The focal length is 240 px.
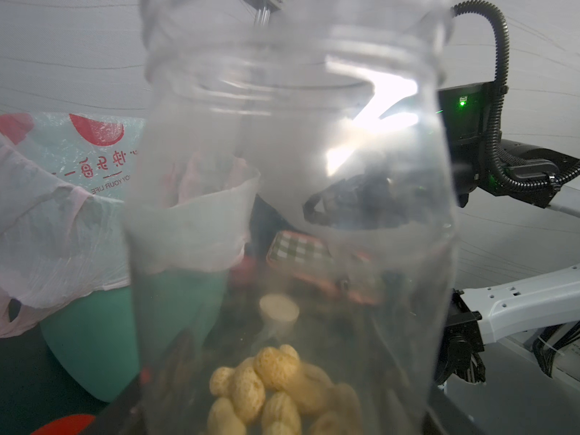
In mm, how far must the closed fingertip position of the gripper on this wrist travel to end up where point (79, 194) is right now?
153

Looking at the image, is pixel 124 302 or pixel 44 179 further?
pixel 124 302

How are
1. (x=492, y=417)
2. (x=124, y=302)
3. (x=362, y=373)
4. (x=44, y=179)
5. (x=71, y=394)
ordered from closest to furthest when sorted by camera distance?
(x=44, y=179)
(x=124, y=302)
(x=362, y=373)
(x=71, y=394)
(x=492, y=417)

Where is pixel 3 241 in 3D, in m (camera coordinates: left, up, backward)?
(0.200, -0.016, -0.159)

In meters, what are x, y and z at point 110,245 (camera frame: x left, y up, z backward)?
(0.125, -0.018, -0.163)

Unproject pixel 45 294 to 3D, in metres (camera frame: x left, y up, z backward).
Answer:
(0.169, -0.050, -0.161)

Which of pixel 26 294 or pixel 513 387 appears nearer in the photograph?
pixel 26 294

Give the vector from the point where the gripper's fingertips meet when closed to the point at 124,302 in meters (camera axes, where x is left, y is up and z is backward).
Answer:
(0.133, -0.019, -0.101)

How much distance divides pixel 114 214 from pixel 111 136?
0.196m

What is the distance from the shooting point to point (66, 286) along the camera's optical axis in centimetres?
16.3

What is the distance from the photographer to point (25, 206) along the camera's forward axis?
0.499 feet

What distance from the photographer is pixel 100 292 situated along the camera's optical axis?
18.3 cm

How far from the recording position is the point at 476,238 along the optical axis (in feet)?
2.075

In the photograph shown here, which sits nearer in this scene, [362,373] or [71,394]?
[362,373]

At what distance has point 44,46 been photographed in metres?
0.397

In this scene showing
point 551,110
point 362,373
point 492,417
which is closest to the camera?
point 362,373

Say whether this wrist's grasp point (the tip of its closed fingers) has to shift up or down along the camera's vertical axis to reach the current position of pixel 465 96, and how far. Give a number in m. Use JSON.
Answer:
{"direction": "up", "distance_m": 0.164}

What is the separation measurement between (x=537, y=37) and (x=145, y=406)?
78.1cm

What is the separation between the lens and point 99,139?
0.278 meters

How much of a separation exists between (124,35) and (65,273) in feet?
1.785

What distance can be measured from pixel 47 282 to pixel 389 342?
39.7 cm

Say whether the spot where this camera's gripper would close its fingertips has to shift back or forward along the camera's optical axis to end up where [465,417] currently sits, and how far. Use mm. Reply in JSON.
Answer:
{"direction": "back", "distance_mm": 35}

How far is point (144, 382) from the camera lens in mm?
69

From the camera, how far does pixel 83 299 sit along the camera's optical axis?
0.189 metres

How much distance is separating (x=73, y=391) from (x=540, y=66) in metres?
0.916

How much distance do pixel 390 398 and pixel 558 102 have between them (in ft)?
2.382

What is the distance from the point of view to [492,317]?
1.143ft
